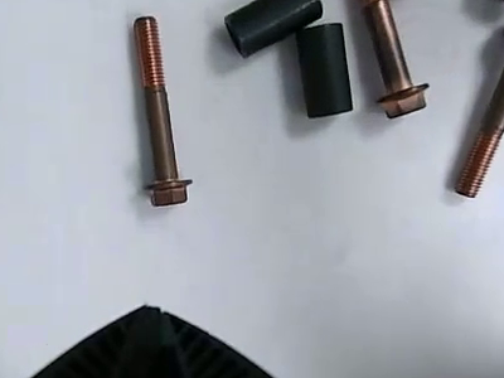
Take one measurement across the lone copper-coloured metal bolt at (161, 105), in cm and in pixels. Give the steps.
True size ≈ 7.3 cm
Opposite edges: (154, 18), (171, 205)
Size in pixels = √((171 − 154)² + (205 − 18)²) = 188 px
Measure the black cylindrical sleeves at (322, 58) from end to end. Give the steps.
True size ≈ 3.4 cm
Opposite edges: (318, 25), (331, 115)
Size in pixels = √((331 − 318)² + (115 − 25)²) = 91 px
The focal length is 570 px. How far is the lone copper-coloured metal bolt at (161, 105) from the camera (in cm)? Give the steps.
Depth = focal length × true size ÷ size in pixels = 570 × 7.3 ÷ 188 = 22.1 cm
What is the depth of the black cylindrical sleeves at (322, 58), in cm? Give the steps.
Depth = focal length × true size ÷ size in pixels = 570 × 3.4 ÷ 91 = 21.3 cm
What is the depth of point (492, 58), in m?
0.230
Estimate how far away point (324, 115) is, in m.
0.226
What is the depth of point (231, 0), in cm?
22.5
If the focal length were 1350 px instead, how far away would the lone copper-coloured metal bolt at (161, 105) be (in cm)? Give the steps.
Depth = focal length × true size ÷ size in pixels = 1350 × 7.3 ÷ 188 = 52.4 cm
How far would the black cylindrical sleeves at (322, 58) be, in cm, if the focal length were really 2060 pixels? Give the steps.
Depth = focal length × true size ÷ size in pixels = 2060 × 3.4 ÷ 91 = 77.0 cm
